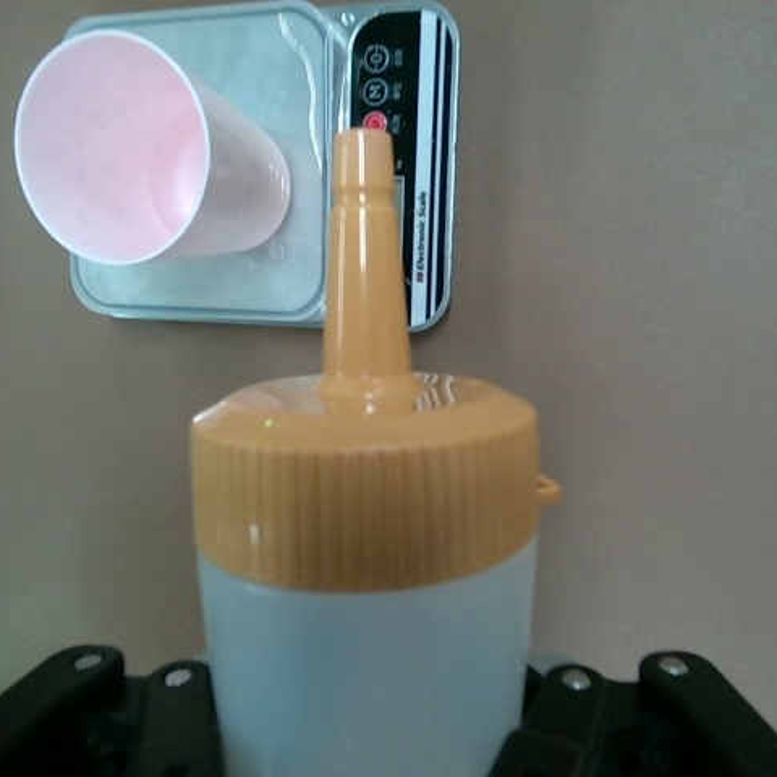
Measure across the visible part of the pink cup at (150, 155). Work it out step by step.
True span ≈ 7.5 cm
Edge pixels: (75, 253), (206, 84)
Span in pixels = sqrt((206 - 75)^2 + (253 - 84)^2) = 214 px
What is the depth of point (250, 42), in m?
0.282
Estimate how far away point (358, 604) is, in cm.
7.5
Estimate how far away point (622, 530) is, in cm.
30.8
